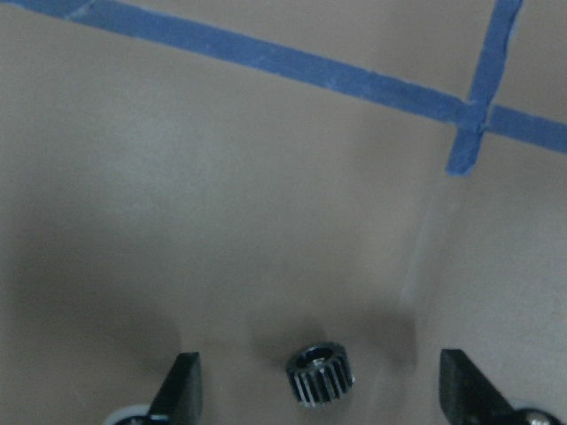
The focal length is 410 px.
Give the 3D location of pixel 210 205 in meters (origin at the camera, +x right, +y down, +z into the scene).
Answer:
(-0.027, -0.003, 0.146)

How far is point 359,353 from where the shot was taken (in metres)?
0.153

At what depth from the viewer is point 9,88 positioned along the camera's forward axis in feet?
0.458

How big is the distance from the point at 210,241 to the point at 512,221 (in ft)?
0.361

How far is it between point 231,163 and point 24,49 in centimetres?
7.9

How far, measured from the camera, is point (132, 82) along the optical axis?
0.461 feet

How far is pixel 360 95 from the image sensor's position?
0.143m

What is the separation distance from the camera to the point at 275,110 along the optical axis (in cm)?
14.3

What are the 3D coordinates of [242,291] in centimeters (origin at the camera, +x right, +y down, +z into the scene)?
(-1.6, 2.8, 14.9)

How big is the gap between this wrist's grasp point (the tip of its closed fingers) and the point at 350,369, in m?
0.019

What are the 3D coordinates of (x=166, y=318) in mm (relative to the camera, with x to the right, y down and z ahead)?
(-43, 38, 150)

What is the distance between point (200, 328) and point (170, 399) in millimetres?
36

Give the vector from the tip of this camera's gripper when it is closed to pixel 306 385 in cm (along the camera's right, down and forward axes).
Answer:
(-0.6, 0.0, -2.2)

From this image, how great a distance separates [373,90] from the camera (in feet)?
0.470

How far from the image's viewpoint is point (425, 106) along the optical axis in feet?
0.473

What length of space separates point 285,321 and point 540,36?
0.445 ft

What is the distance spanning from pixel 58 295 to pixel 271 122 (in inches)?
3.87

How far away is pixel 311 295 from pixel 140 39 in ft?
0.352

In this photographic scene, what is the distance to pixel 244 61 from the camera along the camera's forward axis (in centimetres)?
14.1

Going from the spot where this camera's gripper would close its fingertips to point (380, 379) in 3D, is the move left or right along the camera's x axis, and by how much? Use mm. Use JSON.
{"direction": "right", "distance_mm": 23}

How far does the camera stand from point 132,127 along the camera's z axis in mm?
142
